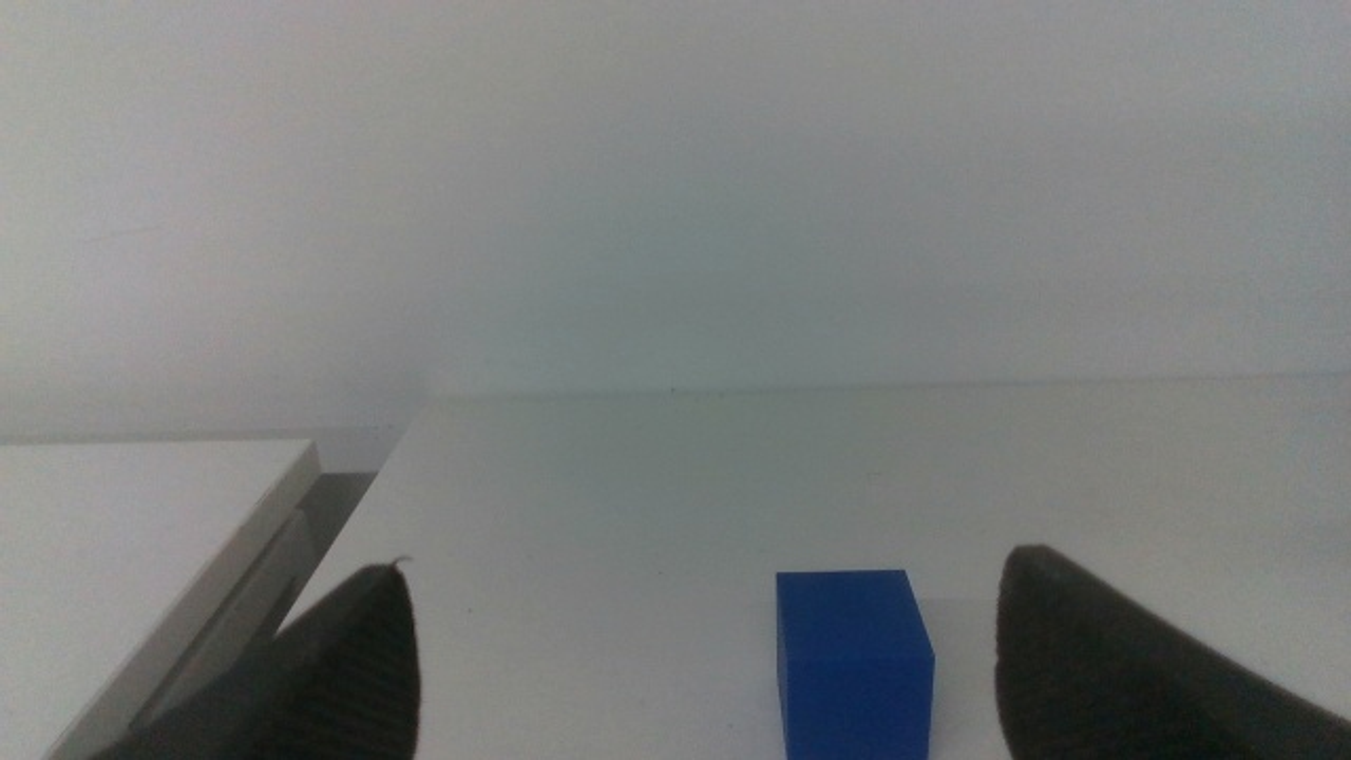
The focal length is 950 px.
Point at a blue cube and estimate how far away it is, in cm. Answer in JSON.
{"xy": [853, 663], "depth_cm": 31.6}
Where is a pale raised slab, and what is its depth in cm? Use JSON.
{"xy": [127, 537], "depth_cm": 51.6}
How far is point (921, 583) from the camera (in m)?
0.443
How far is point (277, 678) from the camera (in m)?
0.089
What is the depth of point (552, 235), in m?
0.607
